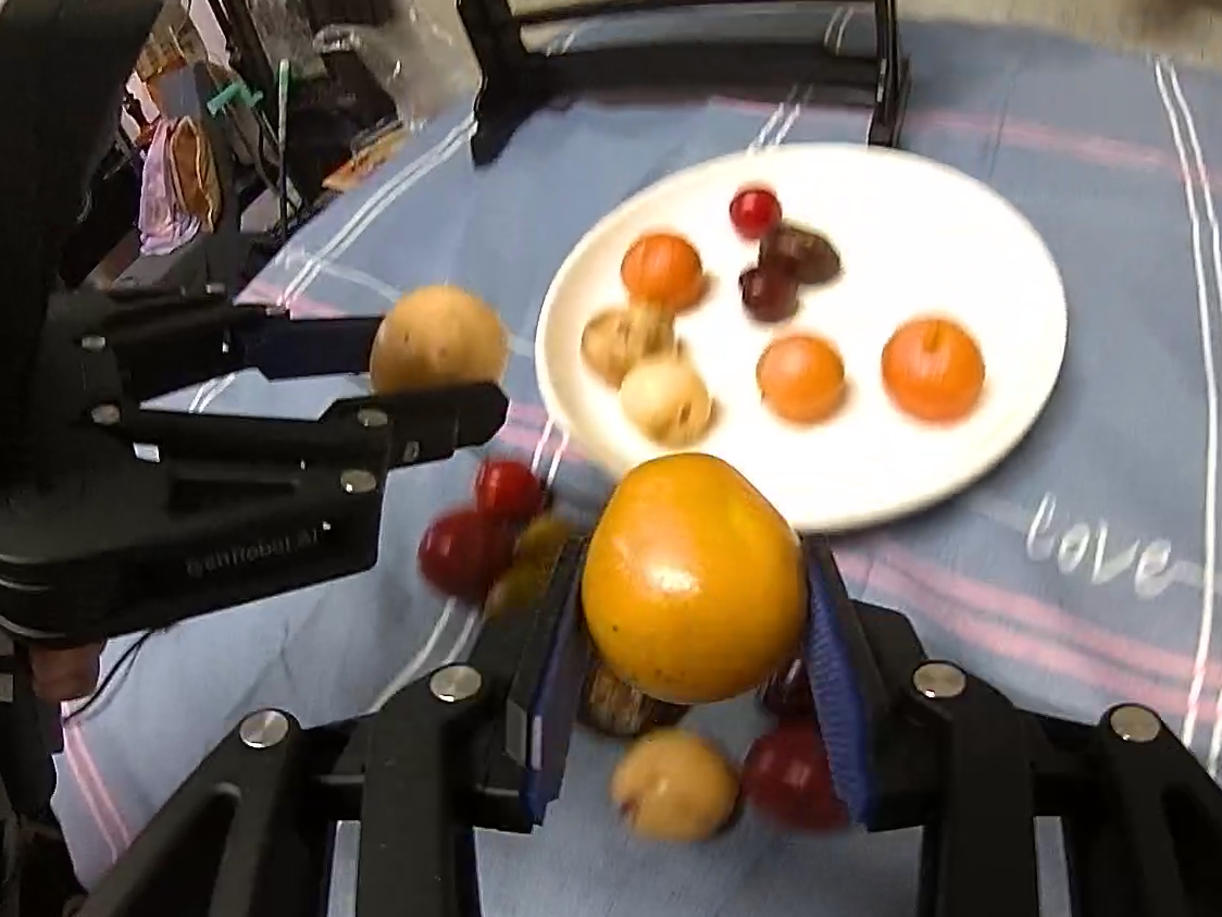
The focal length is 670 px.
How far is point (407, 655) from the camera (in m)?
0.259
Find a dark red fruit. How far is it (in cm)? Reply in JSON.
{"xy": [506, 488], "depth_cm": 28.2}
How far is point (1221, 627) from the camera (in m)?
0.187
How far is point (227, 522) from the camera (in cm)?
8.6
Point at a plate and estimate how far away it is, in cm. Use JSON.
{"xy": [929, 237], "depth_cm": 34.6}
